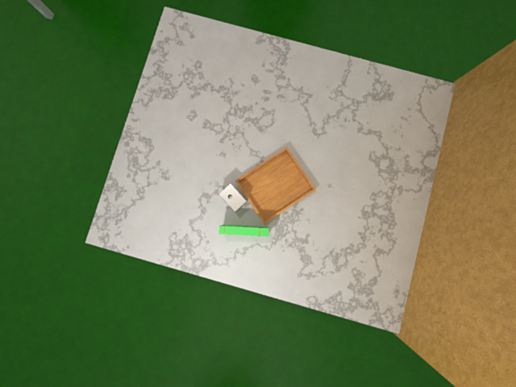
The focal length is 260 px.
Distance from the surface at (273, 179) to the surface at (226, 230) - 23.8 cm
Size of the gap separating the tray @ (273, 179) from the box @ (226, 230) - 0.8 cm
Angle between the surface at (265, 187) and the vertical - 90 degrees
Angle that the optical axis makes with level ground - 85 degrees
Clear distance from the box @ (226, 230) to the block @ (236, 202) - 4.4 cm
